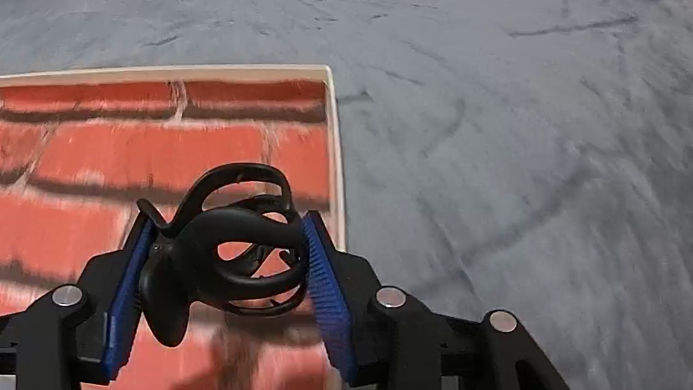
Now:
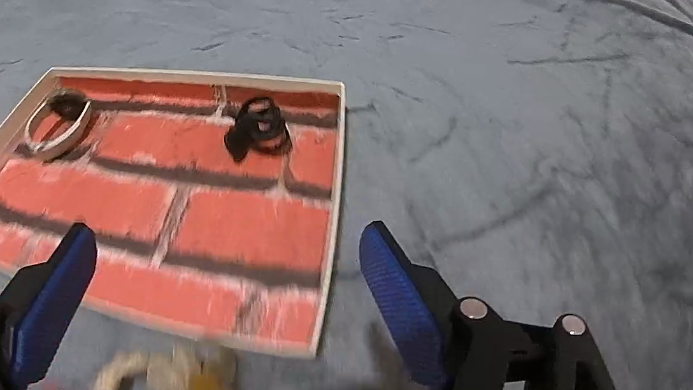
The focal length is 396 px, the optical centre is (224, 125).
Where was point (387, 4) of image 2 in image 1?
out of view
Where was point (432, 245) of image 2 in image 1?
[463, 258]
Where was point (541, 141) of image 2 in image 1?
[561, 118]
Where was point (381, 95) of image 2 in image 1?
[372, 80]
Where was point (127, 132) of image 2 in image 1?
[71, 146]
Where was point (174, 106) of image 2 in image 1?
[125, 111]
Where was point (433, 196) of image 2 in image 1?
[453, 195]
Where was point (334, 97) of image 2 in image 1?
[319, 85]
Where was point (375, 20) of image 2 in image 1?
[354, 0]
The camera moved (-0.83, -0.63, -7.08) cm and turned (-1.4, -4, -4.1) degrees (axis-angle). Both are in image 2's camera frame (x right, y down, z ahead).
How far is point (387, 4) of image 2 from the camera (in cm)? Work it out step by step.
In image 1: out of view, so can't triangulate
Depth by eye ~ 52.0 cm
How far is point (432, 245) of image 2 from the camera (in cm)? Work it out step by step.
In image 1: (463, 258)
Lens distortion: too large to triangulate
Depth by eye ~ 25.5 cm
